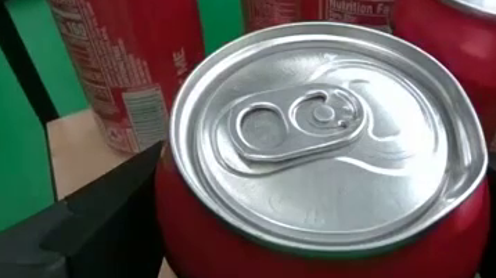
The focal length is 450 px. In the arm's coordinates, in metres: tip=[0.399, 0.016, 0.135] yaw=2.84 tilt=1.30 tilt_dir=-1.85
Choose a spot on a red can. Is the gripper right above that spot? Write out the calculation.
Red can: pixel (323, 168)
Spot straight below the gripper: (323, 164)
Error right in the picture ≈ -0.001 m
Error up in the picture ≈ -0.027 m
Picture right, in the arm's axes = (cos(yaw), sin(yaw)) = (cos(2.84), sin(2.84)) = (-0.955, 0.297)
Picture up, in the arm's axes = (-sin(yaw), cos(yaw)) = (-0.297, -0.955)
Move = error right · picture right + error up · picture up = -0.001 · (-0.955, 0.297) + (-0.027) · (-0.297, -0.955) = (0.009, 0.025) m
New position = tip + move = (0.399, 0.016) + (0.009, 0.025) = (0.408, 0.041) m
Distance to move = √(0.009² + 0.025²) = 0.027 m
Lined up (within 0.02 m)? 0.027 ≥ 0.02, so no
